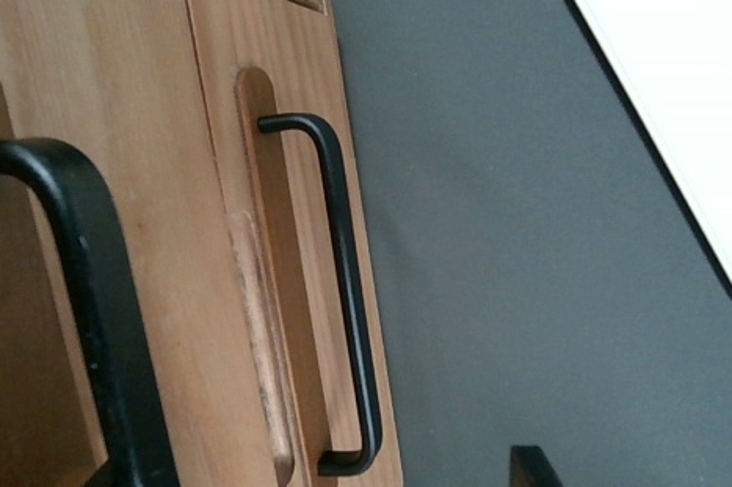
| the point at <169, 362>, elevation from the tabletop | 227 millimetres |
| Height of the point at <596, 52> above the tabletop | 0 millimetres |
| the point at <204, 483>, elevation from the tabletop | 223 millimetres |
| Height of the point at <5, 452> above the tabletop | 291 millimetres |
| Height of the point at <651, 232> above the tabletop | 0 millimetres |
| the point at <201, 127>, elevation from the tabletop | 181 millimetres |
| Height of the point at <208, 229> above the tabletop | 190 millimetres |
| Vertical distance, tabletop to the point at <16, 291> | 278 millimetres |
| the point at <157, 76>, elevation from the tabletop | 201 millimetres |
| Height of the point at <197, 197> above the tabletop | 193 millimetres |
